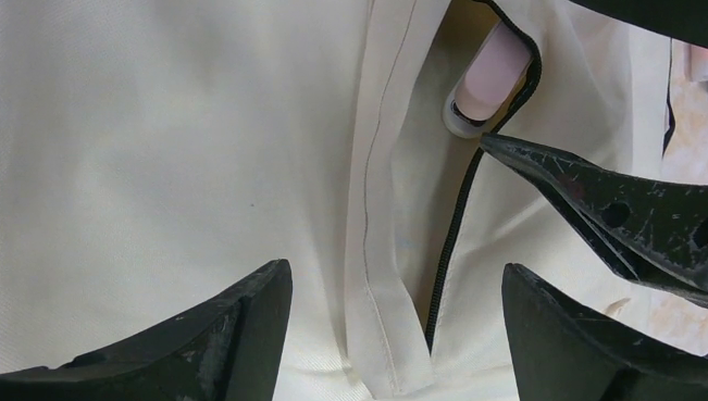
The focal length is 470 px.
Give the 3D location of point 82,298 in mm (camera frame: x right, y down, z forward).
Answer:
(-105, 38, 189)

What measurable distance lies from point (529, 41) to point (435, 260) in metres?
0.12

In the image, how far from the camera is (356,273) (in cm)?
21.8

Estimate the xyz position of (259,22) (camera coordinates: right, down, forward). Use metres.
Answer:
(-0.042, -0.080, 0.218)

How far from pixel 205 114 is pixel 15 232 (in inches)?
3.19

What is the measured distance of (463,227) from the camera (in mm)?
232

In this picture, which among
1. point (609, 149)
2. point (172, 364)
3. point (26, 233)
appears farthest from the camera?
point (609, 149)

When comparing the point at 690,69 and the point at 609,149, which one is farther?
the point at 690,69

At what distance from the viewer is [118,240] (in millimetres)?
194

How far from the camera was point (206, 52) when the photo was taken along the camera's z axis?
20.7cm

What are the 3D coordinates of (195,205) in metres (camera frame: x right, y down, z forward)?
(-0.068, 0.003, 0.209)

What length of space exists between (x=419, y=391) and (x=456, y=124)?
5.57 inches

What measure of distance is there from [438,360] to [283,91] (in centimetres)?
15.2

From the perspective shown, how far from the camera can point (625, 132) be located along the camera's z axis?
20.6 cm

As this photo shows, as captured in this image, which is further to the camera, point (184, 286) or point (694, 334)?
point (694, 334)

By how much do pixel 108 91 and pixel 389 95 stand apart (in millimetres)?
112

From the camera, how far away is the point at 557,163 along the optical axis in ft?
0.49

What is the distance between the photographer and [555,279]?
0.755 feet

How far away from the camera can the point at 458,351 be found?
0.764ft

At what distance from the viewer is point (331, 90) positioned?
0.776ft

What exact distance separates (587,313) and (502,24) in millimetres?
165

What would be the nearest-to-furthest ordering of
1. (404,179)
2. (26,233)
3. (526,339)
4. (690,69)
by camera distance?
(526,339) < (26,233) < (404,179) < (690,69)

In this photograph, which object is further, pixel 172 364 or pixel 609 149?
pixel 609 149
